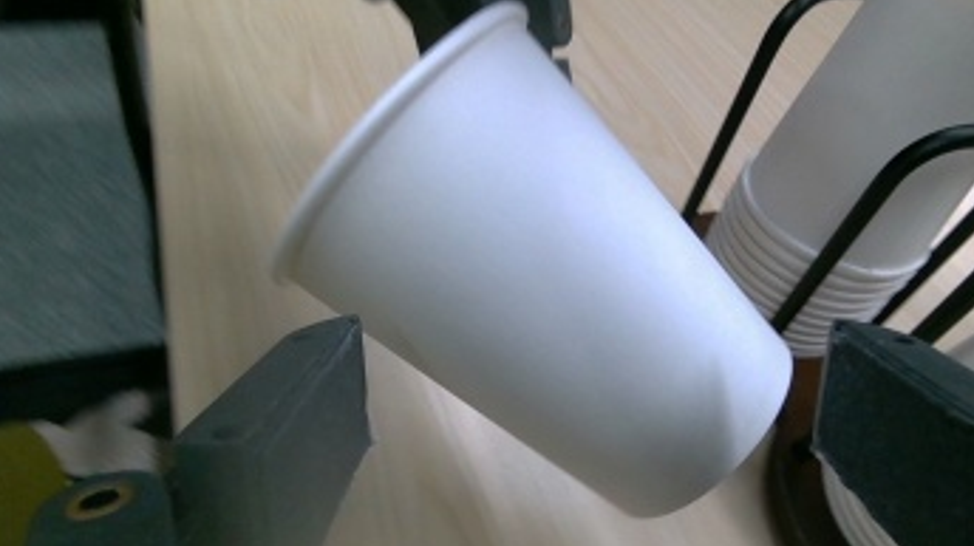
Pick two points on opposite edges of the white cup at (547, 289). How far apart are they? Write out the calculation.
True span ≈ 9.4 cm
Opposite edges: (371, 113), (729, 471)
Span in pixels = sqrt((729 - 371)^2 + (471 - 113)^2) = 506 px
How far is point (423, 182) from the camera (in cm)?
10.1
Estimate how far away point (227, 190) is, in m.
0.275
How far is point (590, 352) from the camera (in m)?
0.113
